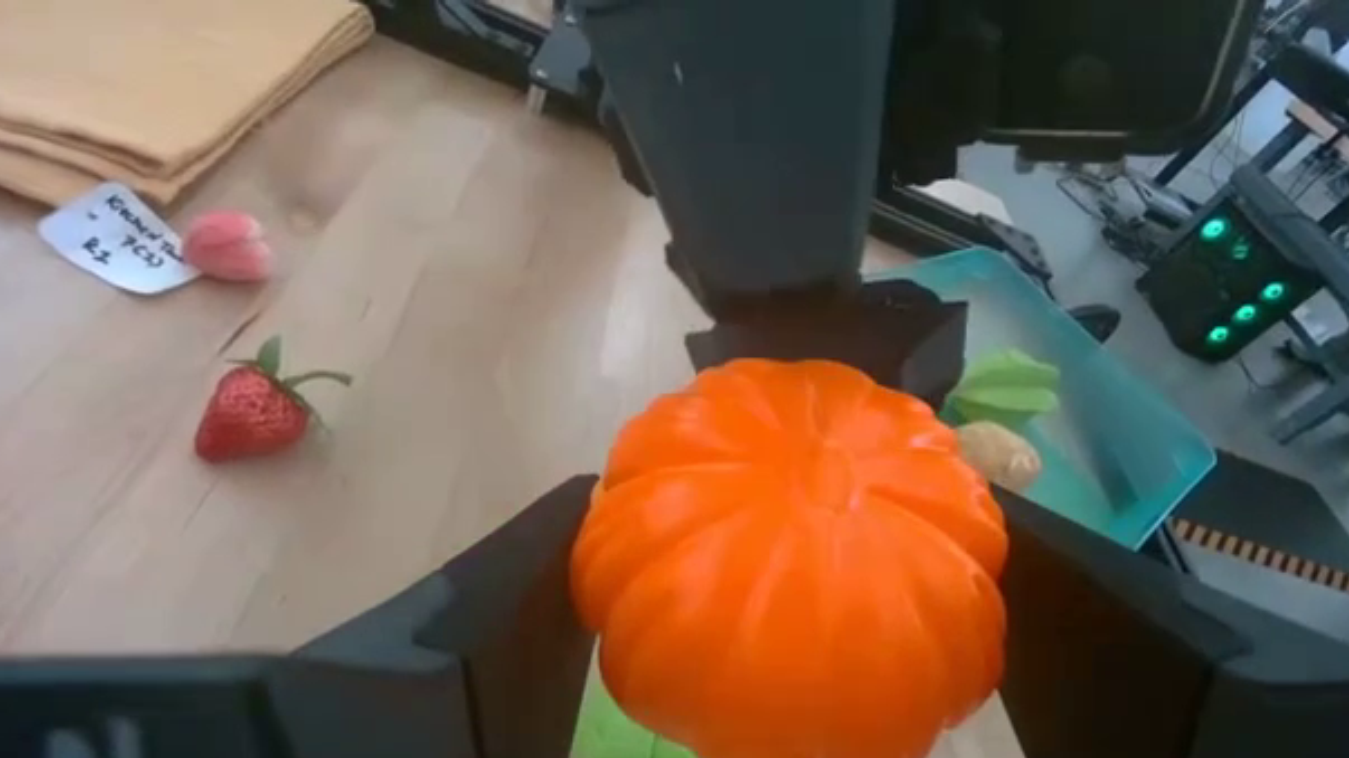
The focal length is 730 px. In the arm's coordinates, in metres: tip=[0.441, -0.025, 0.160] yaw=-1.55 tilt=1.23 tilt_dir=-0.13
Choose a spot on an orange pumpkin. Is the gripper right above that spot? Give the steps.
Orange pumpkin: pixel (793, 569)
Where the gripper would land: (766, 518)
Error right in the image ≈ -0.008 m (as if seen from straight overhead; perspective puts the point's pixel right of the landing spot)
Error up in the image ≈ -0.024 m
Image right, in the arm's axes = (cos(yaw), sin(yaw)) = (cos(-1.55), sin(-1.55)) = (0.021, -1.000)
Image up, in the arm's axes = (-sin(yaw), cos(yaw)) = (1.000, 0.021)
Move = error right × image right + error up × image up = -0.008 × (0.021, -1.000) + (-0.024) × (1.000, 0.021) = (-0.024, 0.007) m
Target = tip + move = (0.441, -0.025) + (-0.024, 0.007) = (0.417, -0.018) m
Length of the move = √((-0.024)² + 0.007²) = 0.025 m
Lined up (within 0.02 m)? 0.025 ≥ 0.02, so no
